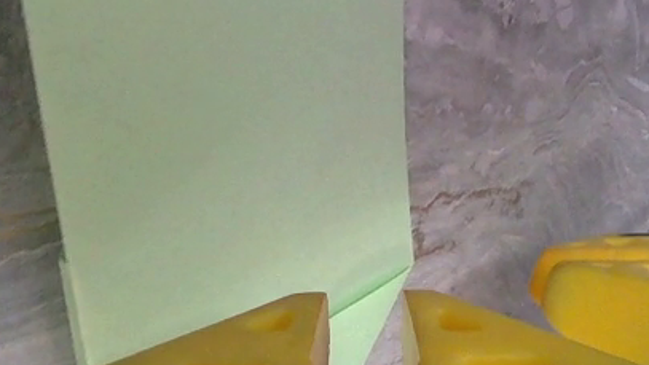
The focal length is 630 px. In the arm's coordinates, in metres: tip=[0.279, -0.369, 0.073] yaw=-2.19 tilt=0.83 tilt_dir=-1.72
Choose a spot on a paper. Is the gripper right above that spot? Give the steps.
Paper: pixel (219, 121)
Going straight down, the gripper lands at: (188, 238)
Error right in the picture ≈ 0.006 m
Error up in the picture ≈ 0.024 m
Picture right, in the arm's axes = (cos(yaw), sin(yaw)) = (cos(-2.19), sin(-2.19)) = (-0.580, -0.814)
Picture up, in the arm's axes = (-sin(yaw), cos(yaw)) = (0.814, -0.580)
Move = error right × picture right + error up × picture up = 0.006 × (-0.580, -0.814) + 0.024 × (0.814, -0.580) = (0.016, -0.019) m
Goal = tip + move = (0.279, -0.369) + (0.016, -0.019) = (0.295, -0.388) m
Length of the move = √(0.016² + (-0.019)²) = 0.025 m
Lined up (within 0.02 m)? 0.025 ≥ 0.02, so no
